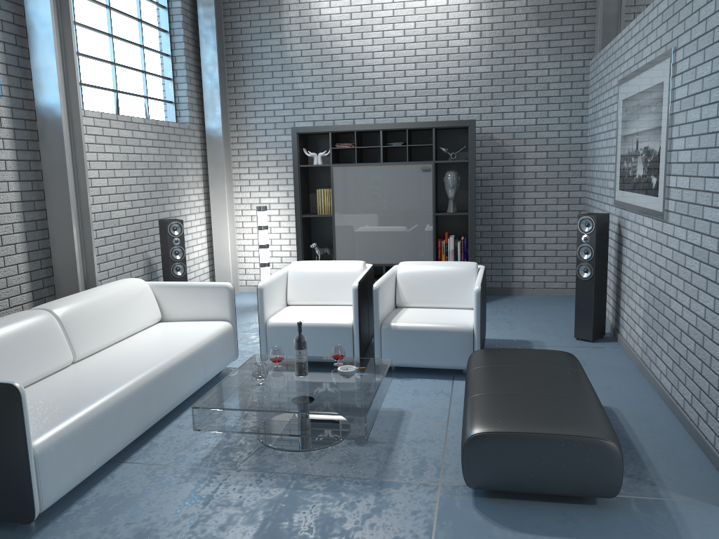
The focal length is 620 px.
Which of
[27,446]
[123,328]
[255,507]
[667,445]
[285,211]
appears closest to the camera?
[27,446]

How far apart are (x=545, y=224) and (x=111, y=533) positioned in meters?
5.52

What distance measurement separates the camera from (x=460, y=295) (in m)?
4.82

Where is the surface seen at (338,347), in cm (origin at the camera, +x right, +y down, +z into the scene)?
(-12, 47, 371)

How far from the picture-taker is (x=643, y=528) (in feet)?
8.23

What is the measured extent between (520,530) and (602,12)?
17.7 feet

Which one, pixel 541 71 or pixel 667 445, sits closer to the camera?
pixel 667 445

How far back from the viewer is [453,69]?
22.3ft

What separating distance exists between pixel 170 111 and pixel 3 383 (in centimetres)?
498

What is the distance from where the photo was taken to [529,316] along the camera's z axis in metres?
6.03

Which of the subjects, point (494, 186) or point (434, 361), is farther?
point (494, 186)

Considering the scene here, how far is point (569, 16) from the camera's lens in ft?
21.3

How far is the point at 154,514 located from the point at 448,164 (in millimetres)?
4963

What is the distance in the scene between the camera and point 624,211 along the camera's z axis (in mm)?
4924

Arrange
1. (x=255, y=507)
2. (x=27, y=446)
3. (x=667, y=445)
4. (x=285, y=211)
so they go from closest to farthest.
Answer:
(x=27, y=446), (x=255, y=507), (x=667, y=445), (x=285, y=211)

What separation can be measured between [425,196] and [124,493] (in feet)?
14.4

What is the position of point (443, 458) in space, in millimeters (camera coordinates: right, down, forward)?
(426, 960, 3158)

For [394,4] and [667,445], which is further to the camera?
[394,4]

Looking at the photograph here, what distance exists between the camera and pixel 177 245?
225 inches

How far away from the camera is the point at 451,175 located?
6.49 m

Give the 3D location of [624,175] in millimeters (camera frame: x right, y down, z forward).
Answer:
(2069, -732, 4860)

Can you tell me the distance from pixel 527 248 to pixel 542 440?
4546mm

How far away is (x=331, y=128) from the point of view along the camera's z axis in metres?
6.55
